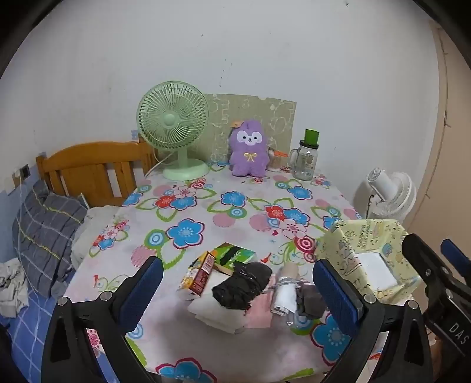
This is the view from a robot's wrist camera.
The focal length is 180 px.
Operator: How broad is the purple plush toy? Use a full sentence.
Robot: The breadth of the purple plush toy is about 5.0 in.
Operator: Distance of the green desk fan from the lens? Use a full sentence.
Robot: As far as I can tell, the green desk fan is 16.6 in from the camera.
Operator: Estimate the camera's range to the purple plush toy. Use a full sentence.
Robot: The purple plush toy is at a depth of 23.8 in.
